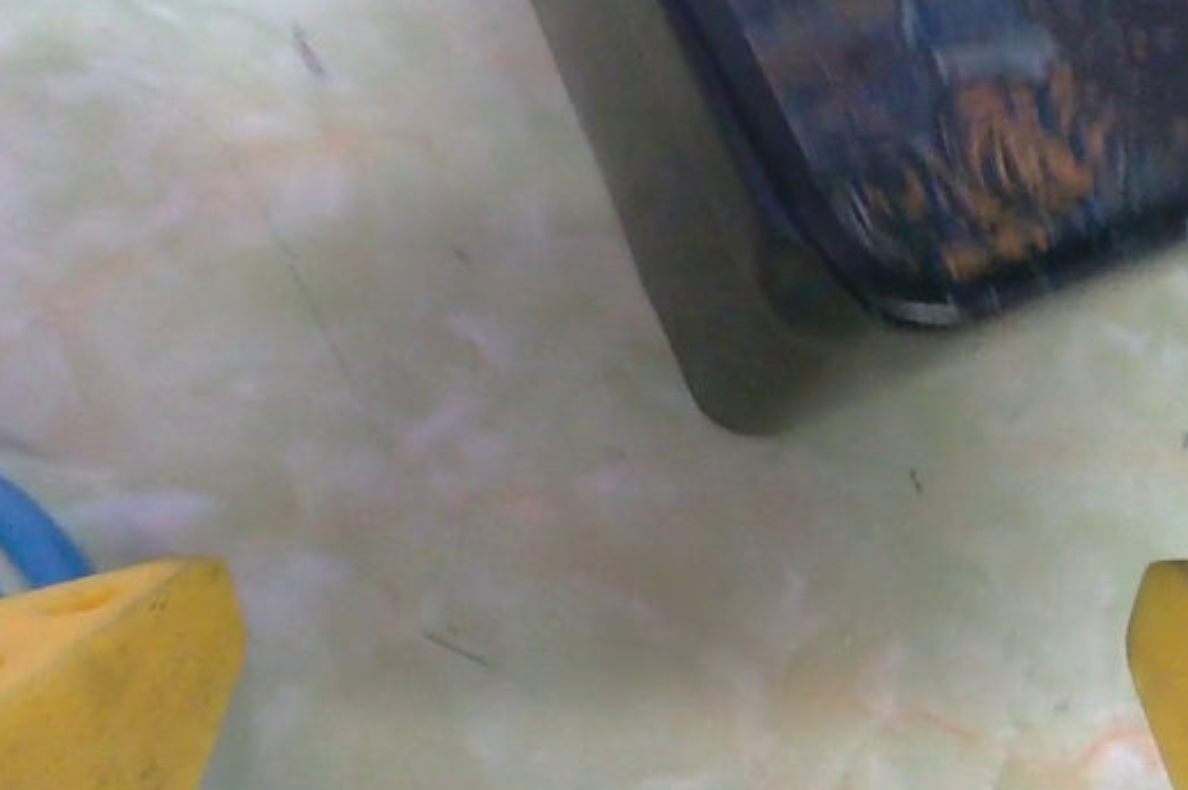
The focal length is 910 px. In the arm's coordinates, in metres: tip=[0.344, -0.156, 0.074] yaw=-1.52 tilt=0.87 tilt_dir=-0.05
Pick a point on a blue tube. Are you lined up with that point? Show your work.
Blue tube: pixel (8, 515)
Where the gripper would land, going straight down: (642, 569)
Error right in the image: about -0.098 m
Error up in the image: about 0.006 m
Image right, in the arm's axes = (cos(yaw), sin(yaw)) = (cos(-1.52), sin(-1.52)) = (0.051, -0.999)
Image up, in the arm's axes = (-sin(yaw), cos(yaw)) = (0.999, 0.051)
Move = error right * image right + error up * image up = -0.098 * (0.051, -0.999) + 0.006 * (0.999, 0.051) = (0.001, 0.098) m
Goal = tip + move = (0.344, -0.156) + (0.001, 0.098) = (0.345, -0.058) m
Distance to move = sqrt(0.001^2 + 0.098^2) = 0.098 m
Lined up (within 0.02 m)? 0.098 >= 0.02, so no
